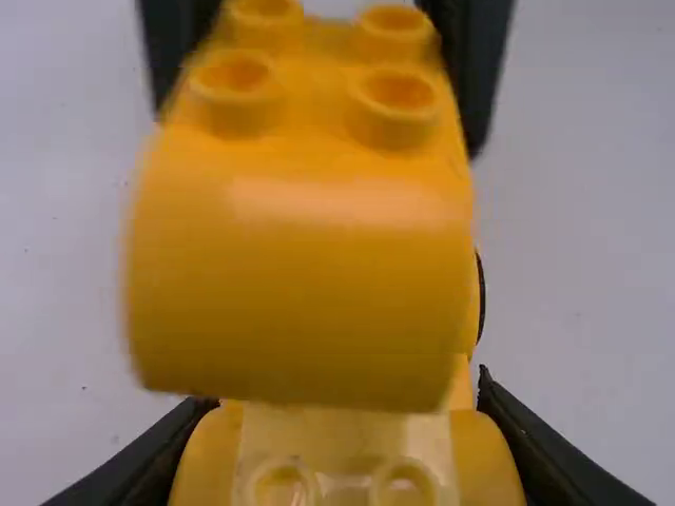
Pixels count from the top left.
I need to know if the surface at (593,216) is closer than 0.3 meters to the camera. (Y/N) Y.
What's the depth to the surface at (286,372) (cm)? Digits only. 4.0
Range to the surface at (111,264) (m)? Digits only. 0.130
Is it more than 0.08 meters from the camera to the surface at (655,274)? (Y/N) Y.
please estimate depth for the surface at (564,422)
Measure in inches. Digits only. 4.0
